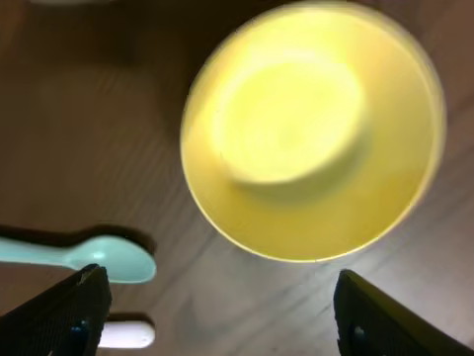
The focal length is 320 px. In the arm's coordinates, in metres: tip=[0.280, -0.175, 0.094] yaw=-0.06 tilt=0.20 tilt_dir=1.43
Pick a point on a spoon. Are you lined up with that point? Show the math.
Spoon: pixel (33, 252)
Spot straight below the gripper: (215, 209)
Offset right in the picture ≈ -0.115 m
Offset up in the picture ≈ -0.037 m
Picture right, in the arm's axes = (cos(yaw), sin(yaw)) = (cos(-0.06), sin(-0.06)) = (0.998, -0.060)
Picture up, in the arm's axes = (-sin(yaw), cos(yaw)) = (0.060, 0.998)
Move = offset right × picture right + offset up × picture up = -0.115 × (0.998, -0.060) + (-0.037) × (0.060, 0.998) = (-0.117, -0.030) m
New position = tip + move = (0.280, -0.175) + (-0.117, -0.030) = (0.163, -0.205) m
Length of the move = √((-0.117)² + (-0.030)²) = 0.121 m
Lined up (within 0.02 m)? 0.121 ≥ 0.02, so no
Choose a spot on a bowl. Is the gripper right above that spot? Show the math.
Bowl: pixel (314, 128)
Spot straight below the gripper: (215, 209)
Offset right in the picture ≈ 0.056 m
Offset up in the picture ≈ 0.041 m
Picture right, in the arm's axes = (cos(yaw), sin(yaw)) = (cos(-0.06), sin(-0.06)) = (0.998, -0.060)
Picture up, in the arm's axes = (-sin(yaw), cos(yaw)) = (0.060, 0.998)
Move = offset right × picture right + offset up × picture up = 0.056 × (0.998, -0.060) + 0.041 × (0.060, 0.998) = (0.058, 0.038) m
New position = tip + move = (0.280, -0.175) + (0.058, 0.038) = (0.338, -0.137) m
Length of the move = √(0.058² + 0.038²) = 0.069 m
Lined up (within 0.02 m)? 0.069 ≥ 0.02, so no
